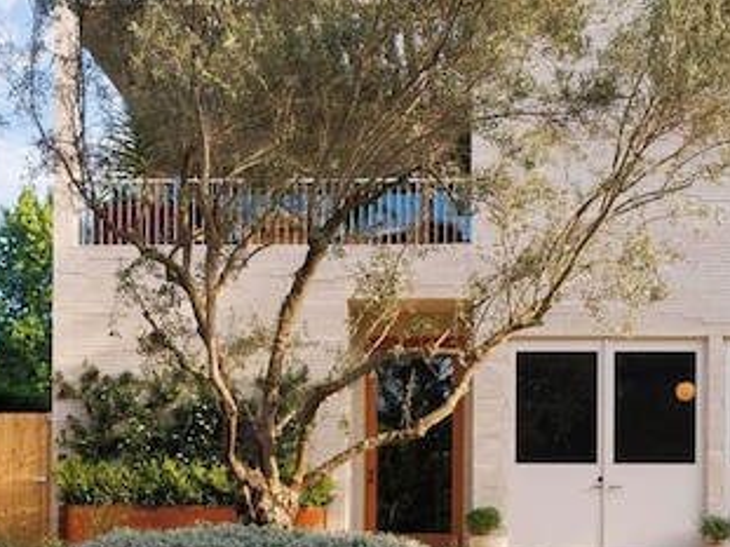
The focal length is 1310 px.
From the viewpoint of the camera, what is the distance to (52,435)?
49.9ft

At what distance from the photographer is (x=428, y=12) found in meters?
9.16

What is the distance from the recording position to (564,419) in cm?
1516

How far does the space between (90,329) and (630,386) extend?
6368 millimetres

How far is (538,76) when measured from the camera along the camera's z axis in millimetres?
11114

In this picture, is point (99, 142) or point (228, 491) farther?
point (228, 491)

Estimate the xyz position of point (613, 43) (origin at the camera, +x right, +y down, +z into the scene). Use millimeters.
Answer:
(1892, -1745, 10026)

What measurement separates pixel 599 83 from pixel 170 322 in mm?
4474

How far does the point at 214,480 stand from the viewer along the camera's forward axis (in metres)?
14.4

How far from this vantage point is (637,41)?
9780 mm

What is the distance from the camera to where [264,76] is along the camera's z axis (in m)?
9.08

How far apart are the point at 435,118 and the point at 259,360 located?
5676 millimetres

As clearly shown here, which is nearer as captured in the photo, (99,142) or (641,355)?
(99,142)

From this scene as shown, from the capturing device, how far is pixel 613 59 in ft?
32.9

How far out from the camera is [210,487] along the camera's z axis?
14508mm

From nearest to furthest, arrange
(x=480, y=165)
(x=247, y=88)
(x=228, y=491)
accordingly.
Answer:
1. (x=247, y=88)
2. (x=480, y=165)
3. (x=228, y=491)

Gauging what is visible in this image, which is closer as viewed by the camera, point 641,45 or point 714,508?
point 641,45

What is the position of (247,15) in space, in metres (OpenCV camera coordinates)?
(-0.79, -1.74, 8.97)

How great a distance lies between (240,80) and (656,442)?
8.13m

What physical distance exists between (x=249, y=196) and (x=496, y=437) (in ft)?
19.1

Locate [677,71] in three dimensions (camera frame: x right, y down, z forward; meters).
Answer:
(2.19, -1.41, 9.22)

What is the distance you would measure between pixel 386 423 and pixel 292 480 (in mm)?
5664

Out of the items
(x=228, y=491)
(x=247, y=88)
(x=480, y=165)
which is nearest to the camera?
(x=247, y=88)
